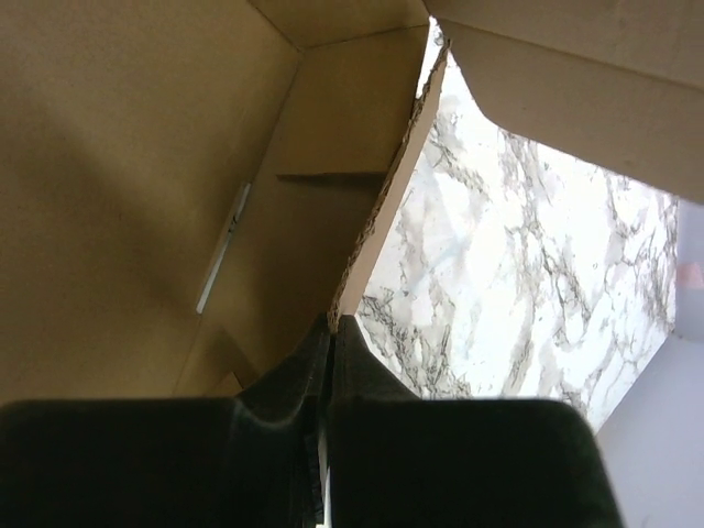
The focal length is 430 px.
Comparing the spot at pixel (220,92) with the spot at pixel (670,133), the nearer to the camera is the spot at pixel (670,133).
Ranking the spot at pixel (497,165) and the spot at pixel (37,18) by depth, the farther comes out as the spot at pixel (497,165).
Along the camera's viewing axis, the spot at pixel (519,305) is 32.8 cm out.
